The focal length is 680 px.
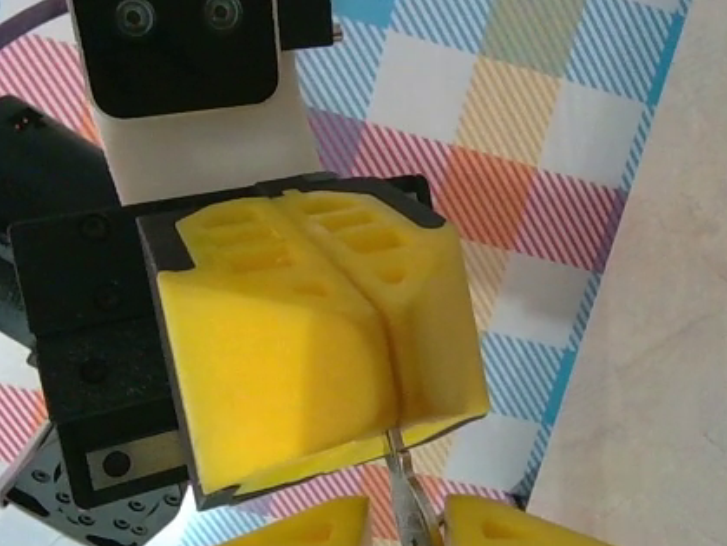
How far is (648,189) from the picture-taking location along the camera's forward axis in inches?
22.65

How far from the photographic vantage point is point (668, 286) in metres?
0.502

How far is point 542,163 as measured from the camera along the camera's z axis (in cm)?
67.0

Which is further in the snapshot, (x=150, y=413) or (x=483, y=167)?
(x=483, y=167)

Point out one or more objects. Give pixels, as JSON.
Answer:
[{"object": "key", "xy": [406, 501]}]

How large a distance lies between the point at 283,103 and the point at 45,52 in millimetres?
559

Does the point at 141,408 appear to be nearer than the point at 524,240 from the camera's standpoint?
Yes

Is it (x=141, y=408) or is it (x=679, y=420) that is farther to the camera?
(x=679, y=420)

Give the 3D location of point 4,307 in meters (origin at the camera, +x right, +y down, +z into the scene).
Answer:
(-0.120, 0.012, 0.232)

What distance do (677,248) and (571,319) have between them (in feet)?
0.700

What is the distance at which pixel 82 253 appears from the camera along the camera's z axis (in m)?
0.149

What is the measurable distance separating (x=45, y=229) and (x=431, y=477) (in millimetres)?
659

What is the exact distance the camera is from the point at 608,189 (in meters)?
0.675

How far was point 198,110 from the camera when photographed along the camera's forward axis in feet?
0.525

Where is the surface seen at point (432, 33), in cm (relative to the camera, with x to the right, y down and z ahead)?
(6.6, -22.7, 64.4)

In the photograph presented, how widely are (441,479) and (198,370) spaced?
692 millimetres

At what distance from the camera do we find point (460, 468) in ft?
2.437

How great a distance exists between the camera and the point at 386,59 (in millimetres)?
649
